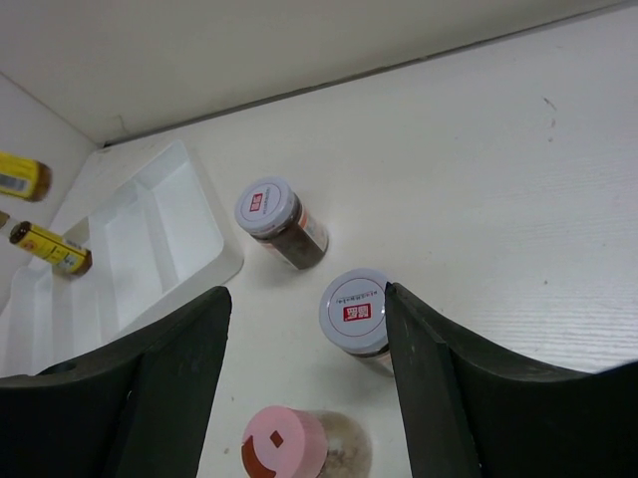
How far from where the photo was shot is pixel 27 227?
53.4 centimetres

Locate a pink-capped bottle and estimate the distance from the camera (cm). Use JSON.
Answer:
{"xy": [284, 445], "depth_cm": 24.0}

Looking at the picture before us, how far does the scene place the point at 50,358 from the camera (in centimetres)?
54.1

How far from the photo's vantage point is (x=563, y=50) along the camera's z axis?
0.432 meters

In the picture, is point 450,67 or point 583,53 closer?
point 583,53

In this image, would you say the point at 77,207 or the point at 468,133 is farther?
the point at 77,207

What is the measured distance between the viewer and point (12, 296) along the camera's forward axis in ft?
2.014

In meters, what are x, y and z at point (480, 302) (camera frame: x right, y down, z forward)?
(0.137, 0.051, 0.336)

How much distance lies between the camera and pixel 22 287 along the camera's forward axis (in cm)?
63.5

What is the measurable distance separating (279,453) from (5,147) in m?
0.766

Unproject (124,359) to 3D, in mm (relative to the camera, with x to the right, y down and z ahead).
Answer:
(-39, 23, 78)

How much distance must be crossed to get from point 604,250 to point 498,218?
0.283 feet

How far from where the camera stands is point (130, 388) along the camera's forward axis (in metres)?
0.071

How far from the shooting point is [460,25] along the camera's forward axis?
49.6 centimetres

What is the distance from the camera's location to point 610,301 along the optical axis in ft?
0.970

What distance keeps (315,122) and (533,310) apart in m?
0.371

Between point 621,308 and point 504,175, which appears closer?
point 621,308

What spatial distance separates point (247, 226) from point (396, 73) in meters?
0.320
